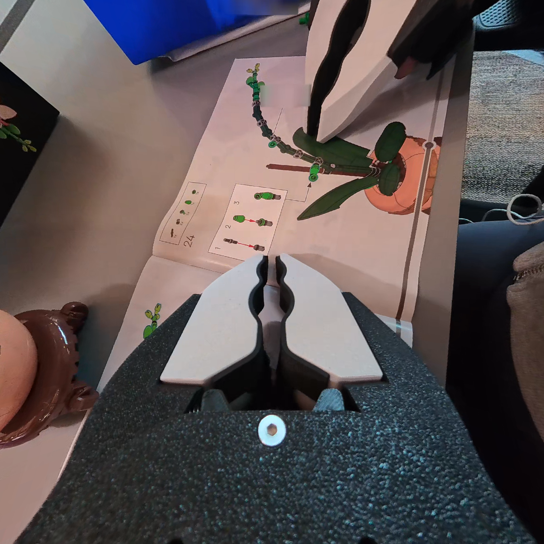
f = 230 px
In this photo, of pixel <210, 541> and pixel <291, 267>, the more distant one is pixel <291, 267>.
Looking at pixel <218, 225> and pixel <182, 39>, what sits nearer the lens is pixel <218, 225>.
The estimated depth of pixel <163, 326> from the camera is 0.081 metres.
